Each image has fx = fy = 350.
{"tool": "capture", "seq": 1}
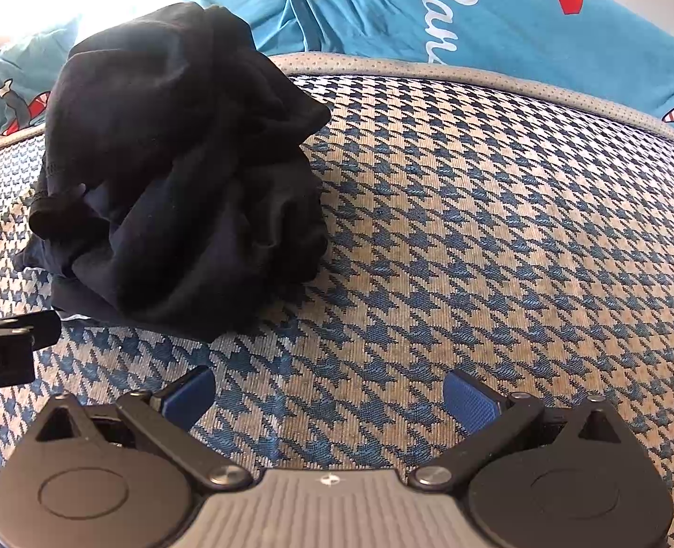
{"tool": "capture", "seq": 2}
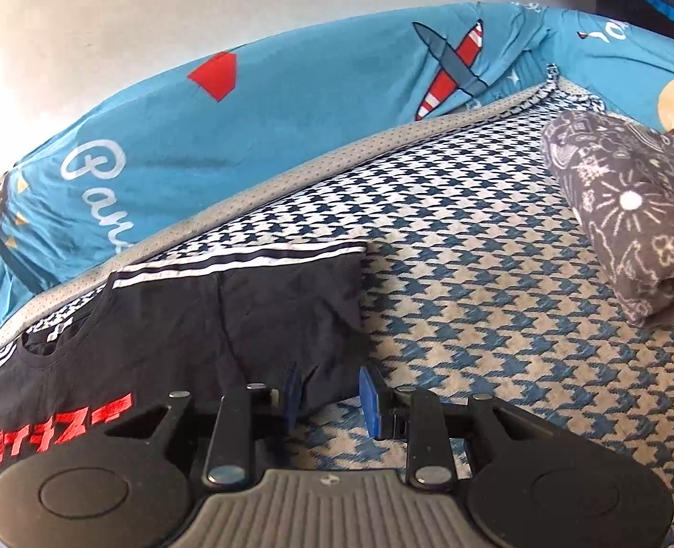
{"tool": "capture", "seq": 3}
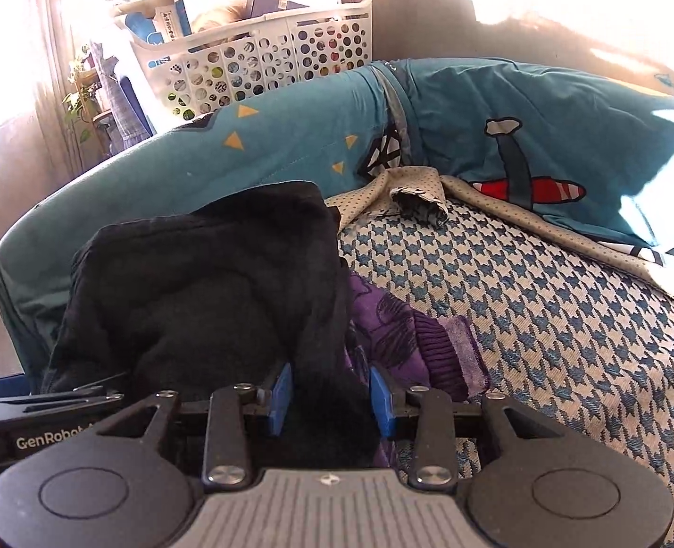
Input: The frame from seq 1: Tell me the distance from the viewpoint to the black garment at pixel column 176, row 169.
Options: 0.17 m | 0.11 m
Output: 0.17 m
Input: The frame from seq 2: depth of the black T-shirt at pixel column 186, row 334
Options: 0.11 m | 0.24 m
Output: 0.24 m
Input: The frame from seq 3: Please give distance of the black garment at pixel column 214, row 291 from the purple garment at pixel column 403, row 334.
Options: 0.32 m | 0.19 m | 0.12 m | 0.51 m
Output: 0.12 m
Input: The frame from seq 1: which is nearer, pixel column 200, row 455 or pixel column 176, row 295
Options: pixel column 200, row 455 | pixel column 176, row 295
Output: pixel column 200, row 455
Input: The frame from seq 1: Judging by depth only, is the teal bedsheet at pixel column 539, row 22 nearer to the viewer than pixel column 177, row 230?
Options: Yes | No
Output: No
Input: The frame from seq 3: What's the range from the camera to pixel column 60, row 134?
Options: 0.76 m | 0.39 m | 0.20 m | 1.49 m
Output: 1.49 m
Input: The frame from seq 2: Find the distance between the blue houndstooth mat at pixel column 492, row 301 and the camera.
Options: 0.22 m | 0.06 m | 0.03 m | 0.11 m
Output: 0.22 m
